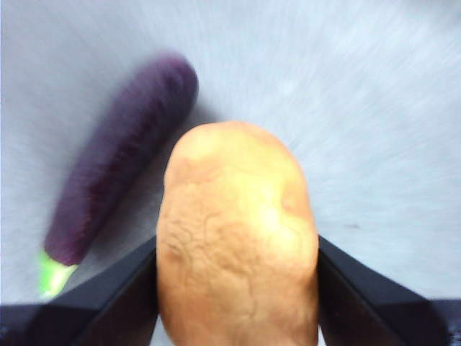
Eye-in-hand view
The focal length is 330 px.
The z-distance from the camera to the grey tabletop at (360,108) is 23 cm.
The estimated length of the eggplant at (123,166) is 15 cm.
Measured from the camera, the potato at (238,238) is 9 cm away.
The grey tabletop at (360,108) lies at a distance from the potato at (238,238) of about 18 cm.
